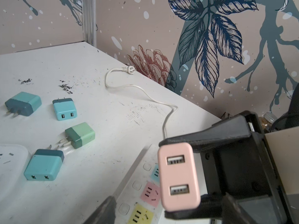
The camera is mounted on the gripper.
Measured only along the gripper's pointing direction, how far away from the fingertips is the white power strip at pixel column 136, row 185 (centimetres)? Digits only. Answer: 12.4
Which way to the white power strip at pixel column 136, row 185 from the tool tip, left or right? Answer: left
